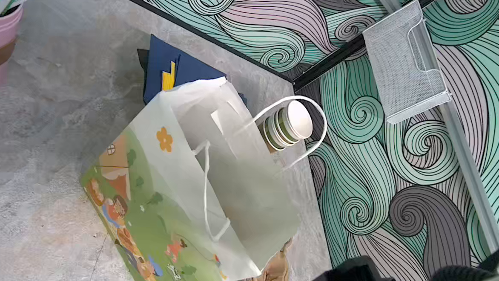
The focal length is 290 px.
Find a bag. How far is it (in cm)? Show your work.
Location: (187, 189)
Edges: (144, 108), (239, 279)
Apparent size = sqrt((239 - 144)**2 + (279 - 108)**2) = 196 px
Actual size ~ 20.4 cm
Distance = focal length * actual size / apparent size = 290 * 20.4 / 196 = 30.2 cm
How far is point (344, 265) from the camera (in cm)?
17.1
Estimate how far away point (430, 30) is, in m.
0.815
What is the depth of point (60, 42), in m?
0.505
